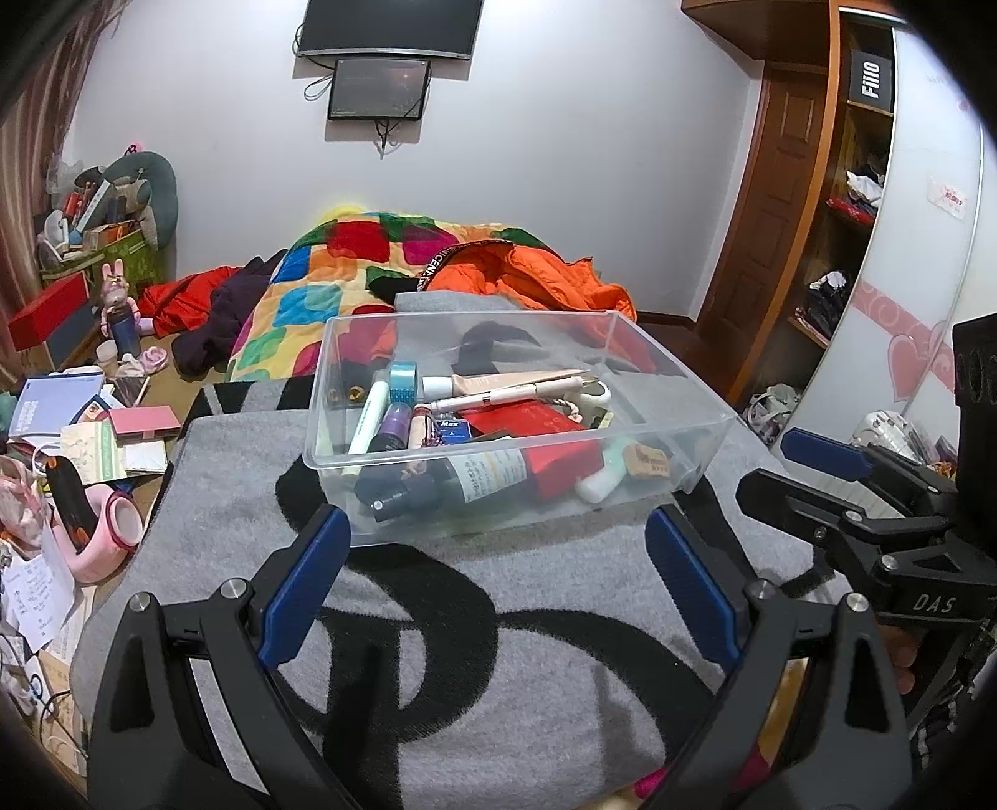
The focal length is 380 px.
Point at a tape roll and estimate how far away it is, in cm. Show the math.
Location: (403, 375)
Opposite edges: (402, 361), (402, 402)
Apparent span = 402 - 361 = 41 px
Real span ≈ 3.1 cm
Depth = focal length * real span / apparent span = 380 * 3.1 / 41 = 28.7 cm
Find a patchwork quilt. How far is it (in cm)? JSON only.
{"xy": [327, 271], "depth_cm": 70.8}
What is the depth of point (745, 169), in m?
1.660
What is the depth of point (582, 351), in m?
0.350
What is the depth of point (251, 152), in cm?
113.5
